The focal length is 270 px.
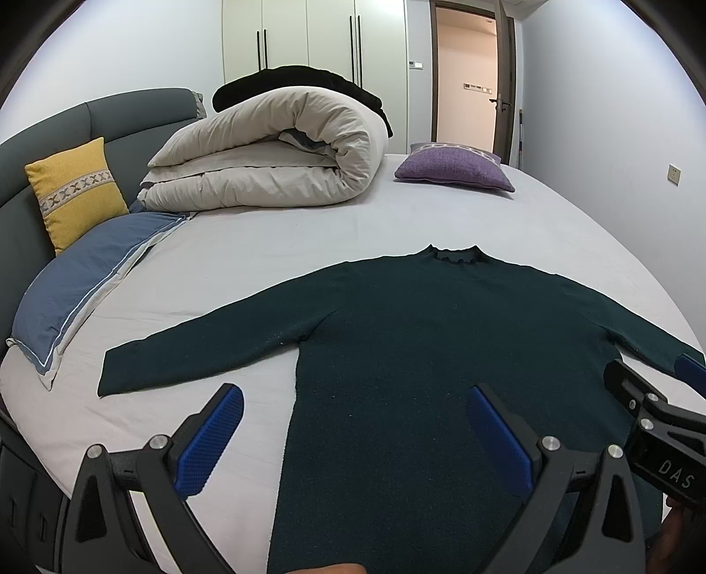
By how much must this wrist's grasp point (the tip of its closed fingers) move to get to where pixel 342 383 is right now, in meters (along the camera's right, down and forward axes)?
(-0.012, 0.054, 0.160)

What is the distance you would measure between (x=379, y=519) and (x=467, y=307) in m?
0.304

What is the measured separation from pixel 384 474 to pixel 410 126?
9.044ft

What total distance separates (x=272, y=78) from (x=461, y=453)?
3.273ft

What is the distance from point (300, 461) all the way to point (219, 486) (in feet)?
0.300

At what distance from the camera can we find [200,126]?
2.080 ft

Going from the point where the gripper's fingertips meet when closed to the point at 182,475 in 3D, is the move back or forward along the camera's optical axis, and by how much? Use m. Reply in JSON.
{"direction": "back", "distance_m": 0.073}

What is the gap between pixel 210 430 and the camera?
8.2cm

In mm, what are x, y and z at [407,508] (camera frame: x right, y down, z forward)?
(47, 177, 180)

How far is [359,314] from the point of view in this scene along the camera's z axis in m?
0.375

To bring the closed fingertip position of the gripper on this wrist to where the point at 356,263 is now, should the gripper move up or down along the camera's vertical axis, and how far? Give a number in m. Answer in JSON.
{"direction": "up", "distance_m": 0.105}

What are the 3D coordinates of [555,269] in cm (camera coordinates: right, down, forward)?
(42.8, -7.2, 45.1)

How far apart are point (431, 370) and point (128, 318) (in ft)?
1.823

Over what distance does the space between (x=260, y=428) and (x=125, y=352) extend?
0.298m

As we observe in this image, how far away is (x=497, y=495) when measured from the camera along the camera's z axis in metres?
0.174

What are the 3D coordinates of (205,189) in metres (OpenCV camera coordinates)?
(-0.477, -0.367, 0.722)

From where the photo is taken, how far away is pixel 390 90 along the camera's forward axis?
1.833m

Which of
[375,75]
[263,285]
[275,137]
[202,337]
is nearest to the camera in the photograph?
[202,337]

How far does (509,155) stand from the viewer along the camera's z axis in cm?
237.8

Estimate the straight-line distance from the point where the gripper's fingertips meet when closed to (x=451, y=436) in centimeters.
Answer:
16.0

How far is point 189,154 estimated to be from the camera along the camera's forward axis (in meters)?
0.701

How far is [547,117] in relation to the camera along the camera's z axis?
153.3 centimetres

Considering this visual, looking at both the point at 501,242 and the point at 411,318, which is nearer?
the point at 411,318

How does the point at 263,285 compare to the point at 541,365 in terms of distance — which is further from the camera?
the point at 263,285

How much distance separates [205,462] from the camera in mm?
73

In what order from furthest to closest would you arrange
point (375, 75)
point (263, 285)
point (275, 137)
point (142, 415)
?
1. point (375, 75)
2. point (275, 137)
3. point (263, 285)
4. point (142, 415)

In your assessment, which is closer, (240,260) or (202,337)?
(202,337)
